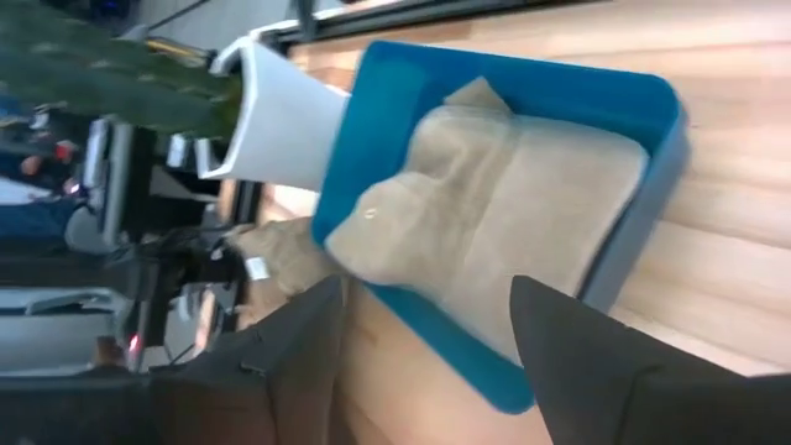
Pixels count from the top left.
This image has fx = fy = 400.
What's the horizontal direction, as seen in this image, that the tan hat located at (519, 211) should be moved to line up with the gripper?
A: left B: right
A
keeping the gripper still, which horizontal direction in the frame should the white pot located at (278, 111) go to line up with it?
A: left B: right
B
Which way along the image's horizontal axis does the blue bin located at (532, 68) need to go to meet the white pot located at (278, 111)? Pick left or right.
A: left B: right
A
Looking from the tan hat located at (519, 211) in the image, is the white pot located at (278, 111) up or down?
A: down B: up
B
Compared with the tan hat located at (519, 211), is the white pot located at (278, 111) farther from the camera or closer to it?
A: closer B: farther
B
